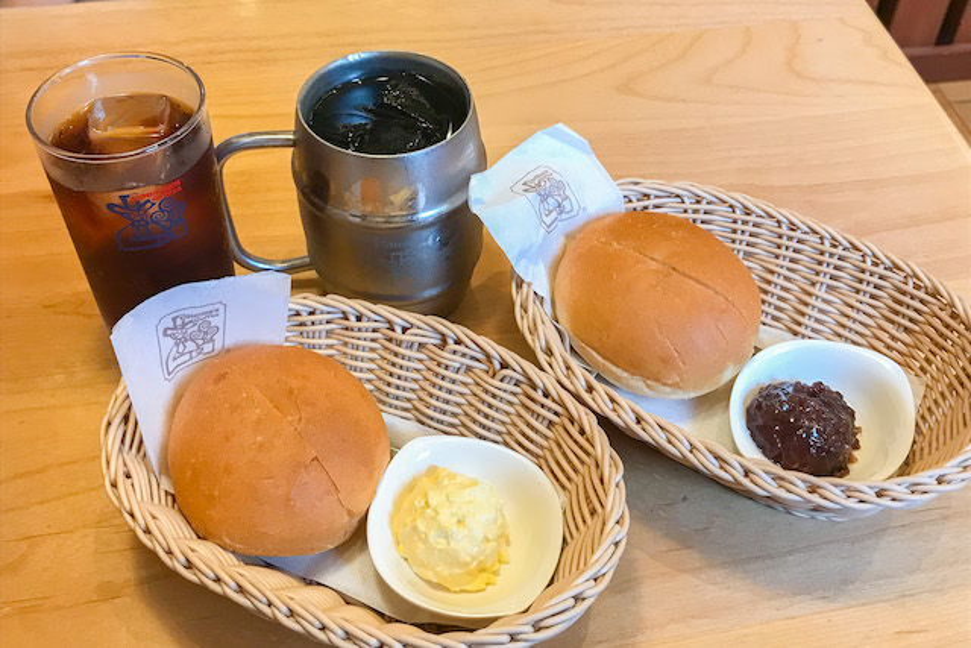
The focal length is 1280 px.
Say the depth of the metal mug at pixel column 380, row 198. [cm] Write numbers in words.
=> Fifty-seven centimetres.
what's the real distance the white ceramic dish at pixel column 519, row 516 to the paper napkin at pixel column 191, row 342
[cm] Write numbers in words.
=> Sixteen centimetres.
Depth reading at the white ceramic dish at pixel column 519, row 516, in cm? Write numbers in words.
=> Fifty-seven centimetres.
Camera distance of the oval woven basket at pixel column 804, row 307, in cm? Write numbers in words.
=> Sixty-five centimetres.
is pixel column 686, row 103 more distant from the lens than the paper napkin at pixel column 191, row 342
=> Yes.
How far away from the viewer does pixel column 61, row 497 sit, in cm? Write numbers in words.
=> Fifty-seven centimetres.
